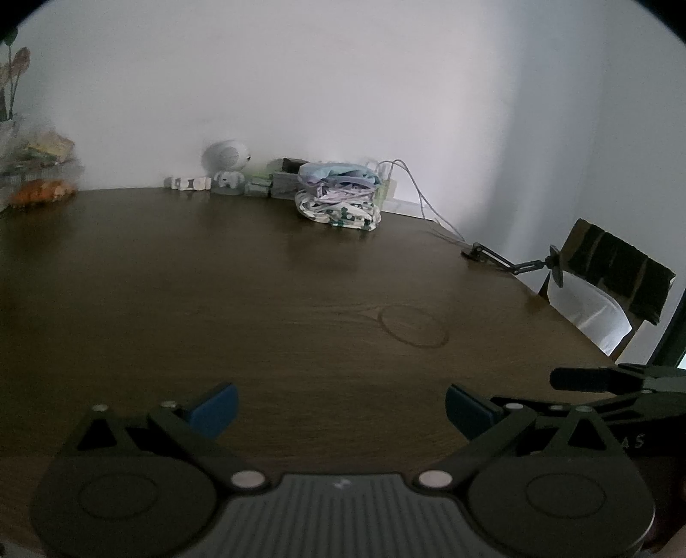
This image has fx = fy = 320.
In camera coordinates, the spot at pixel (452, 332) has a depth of 34 centimetres.
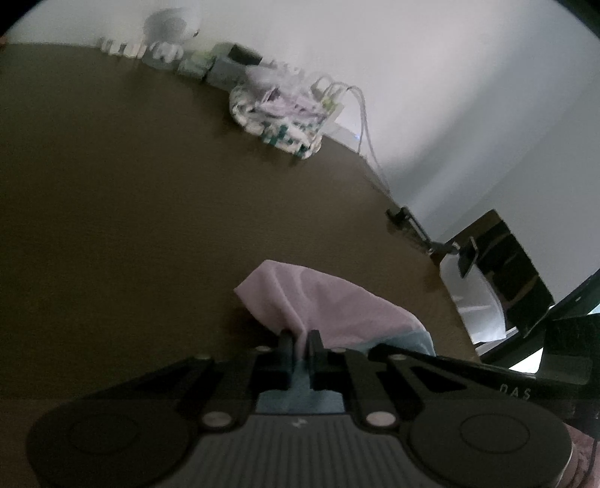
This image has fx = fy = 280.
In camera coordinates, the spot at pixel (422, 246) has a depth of 53 centimetres.
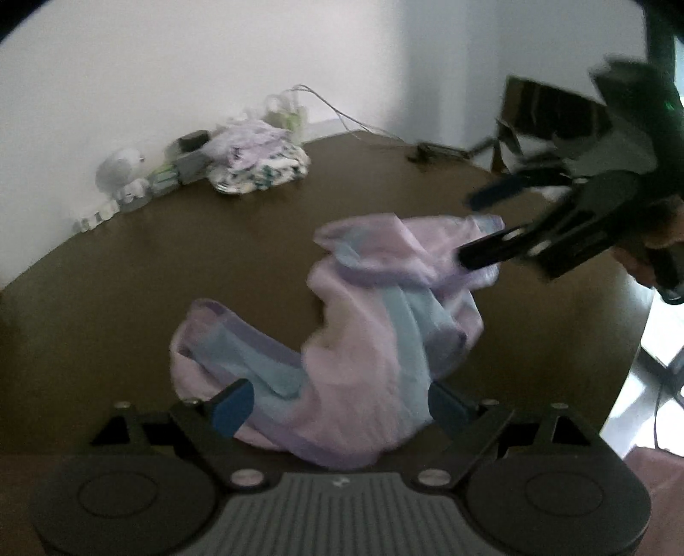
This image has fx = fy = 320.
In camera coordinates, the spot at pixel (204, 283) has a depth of 32 centimetres.
